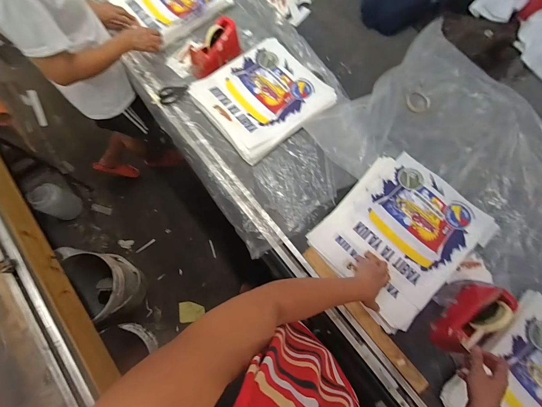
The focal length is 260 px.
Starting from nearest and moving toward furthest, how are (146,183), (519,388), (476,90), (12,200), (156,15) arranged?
(519,388), (12,200), (476,90), (156,15), (146,183)

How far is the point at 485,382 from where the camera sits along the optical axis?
1.717ft

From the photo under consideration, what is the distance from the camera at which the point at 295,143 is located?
0.89 meters

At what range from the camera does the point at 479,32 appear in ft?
3.51

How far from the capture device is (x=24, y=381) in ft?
2.17

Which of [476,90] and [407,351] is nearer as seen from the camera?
[407,351]

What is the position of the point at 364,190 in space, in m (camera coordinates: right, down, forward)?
(0.284, -0.040, 0.804)

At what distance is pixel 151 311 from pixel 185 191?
0.71 m

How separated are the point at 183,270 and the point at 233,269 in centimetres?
29.6

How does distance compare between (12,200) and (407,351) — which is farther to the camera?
(12,200)

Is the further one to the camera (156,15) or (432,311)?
(156,15)

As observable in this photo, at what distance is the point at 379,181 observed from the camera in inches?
32.00

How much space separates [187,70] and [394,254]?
0.96m

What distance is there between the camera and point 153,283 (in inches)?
58.98

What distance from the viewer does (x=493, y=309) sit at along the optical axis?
621mm

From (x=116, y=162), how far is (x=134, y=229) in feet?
1.36

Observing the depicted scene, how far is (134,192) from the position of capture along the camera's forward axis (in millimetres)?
1723

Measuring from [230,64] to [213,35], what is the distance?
4.03 inches

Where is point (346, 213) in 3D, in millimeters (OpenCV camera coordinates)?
(221, 30, 778)

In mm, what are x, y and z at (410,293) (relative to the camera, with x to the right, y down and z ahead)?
(370, 240, 705)

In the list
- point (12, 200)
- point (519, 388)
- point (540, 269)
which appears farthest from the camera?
point (12, 200)

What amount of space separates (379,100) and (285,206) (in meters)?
0.50

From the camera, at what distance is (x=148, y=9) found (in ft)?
3.47
